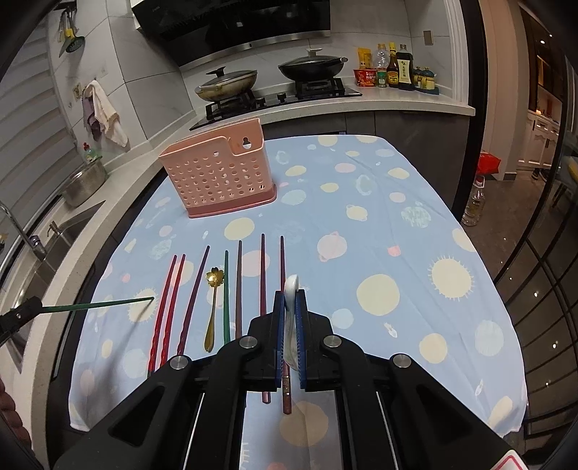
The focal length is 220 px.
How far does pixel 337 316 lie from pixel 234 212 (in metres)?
0.272

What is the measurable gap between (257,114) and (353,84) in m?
0.745

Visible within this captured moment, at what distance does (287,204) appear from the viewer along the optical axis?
390mm

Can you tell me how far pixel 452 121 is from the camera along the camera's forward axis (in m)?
0.687

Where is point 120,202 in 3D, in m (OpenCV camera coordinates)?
(-0.462, -0.111, 0.472)

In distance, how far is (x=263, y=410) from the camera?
0.172 metres

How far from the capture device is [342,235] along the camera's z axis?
31.7 cm

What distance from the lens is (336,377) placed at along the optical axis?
2.38 inches

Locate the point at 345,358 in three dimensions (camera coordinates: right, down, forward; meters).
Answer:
(0.017, 0.037, 0.063)

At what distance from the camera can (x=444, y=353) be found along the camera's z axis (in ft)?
0.568

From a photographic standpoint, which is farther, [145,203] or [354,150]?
[145,203]

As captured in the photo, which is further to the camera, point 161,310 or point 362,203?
point 362,203

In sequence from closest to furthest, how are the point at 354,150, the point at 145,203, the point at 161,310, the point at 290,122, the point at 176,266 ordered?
the point at 161,310
the point at 176,266
the point at 354,150
the point at 145,203
the point at 290,122

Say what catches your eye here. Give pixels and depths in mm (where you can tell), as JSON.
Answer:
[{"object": "table", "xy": [379, 253], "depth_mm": 282}, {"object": "white ceramic spoon", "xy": [291, 318]}]

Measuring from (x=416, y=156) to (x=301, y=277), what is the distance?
0.897 meters

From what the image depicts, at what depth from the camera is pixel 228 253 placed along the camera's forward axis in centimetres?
33.2

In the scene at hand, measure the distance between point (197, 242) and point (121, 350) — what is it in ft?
0.741

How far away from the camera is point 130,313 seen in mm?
278
